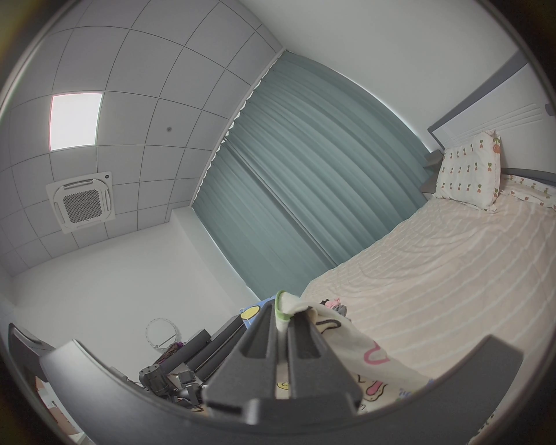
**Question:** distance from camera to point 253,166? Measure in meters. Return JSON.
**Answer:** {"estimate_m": 2.05}

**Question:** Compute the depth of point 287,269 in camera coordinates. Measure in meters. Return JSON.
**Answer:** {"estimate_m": 2.21}

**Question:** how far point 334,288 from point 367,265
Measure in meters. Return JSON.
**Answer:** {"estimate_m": 0.33}

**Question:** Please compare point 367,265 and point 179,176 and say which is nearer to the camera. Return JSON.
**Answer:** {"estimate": "point 367,265"}

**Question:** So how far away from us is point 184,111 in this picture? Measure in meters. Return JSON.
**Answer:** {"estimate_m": 1.38}

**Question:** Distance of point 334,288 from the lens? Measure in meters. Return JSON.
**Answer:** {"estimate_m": 1.14}

